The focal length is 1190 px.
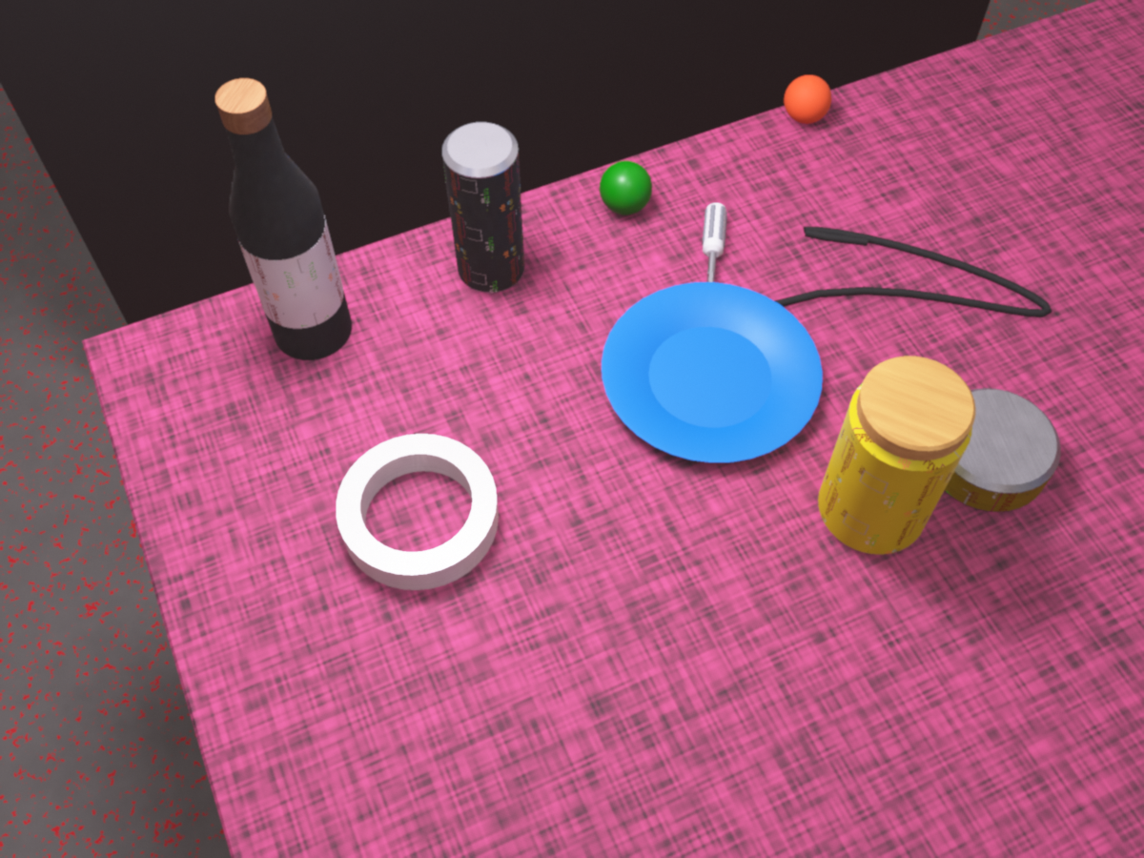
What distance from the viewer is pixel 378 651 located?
76.7 centimetres

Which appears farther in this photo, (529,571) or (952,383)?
(529,571)

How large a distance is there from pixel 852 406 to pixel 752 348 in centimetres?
17.5

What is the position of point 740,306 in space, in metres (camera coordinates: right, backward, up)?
(0.128, -0.903, 0.093)

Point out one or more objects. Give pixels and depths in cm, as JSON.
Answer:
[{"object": "jar", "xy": [895, 454], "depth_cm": 69.9}, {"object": "screwdriver", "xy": [714, 235], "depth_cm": 93.4}]

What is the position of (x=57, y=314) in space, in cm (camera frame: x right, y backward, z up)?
(-73.3, -168.9, 16.4)

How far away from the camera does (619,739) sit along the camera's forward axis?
28.97 inches

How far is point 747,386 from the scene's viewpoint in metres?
0.872

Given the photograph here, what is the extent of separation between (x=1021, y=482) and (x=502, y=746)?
1.258ft

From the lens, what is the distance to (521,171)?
4.860ft

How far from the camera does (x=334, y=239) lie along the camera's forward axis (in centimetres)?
143.7

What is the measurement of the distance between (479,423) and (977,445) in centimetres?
34.8

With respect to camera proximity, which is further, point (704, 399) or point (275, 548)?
point (704, 399)

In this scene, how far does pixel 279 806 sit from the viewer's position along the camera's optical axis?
0.715m

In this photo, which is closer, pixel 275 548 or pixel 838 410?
pixel 275 548

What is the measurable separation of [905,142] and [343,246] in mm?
717

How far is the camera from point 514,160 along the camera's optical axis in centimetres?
82.2

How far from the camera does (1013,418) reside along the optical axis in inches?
32.27
